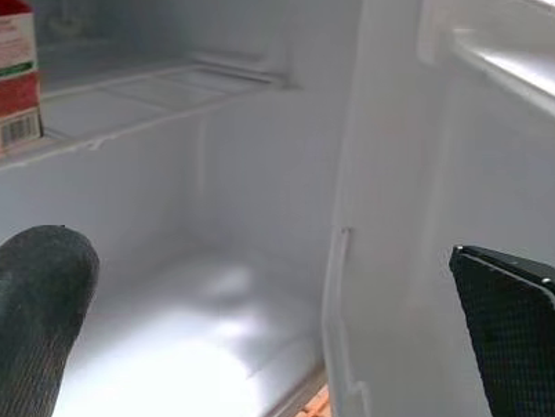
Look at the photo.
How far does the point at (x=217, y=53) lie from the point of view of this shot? Approximately 50.1 cm
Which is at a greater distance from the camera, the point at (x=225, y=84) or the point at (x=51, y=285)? The point at (x=225, y=84)
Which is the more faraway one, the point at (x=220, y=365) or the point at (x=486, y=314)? The point at (x=220, y=365)
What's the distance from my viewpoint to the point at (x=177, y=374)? Approximately 41.0 cm
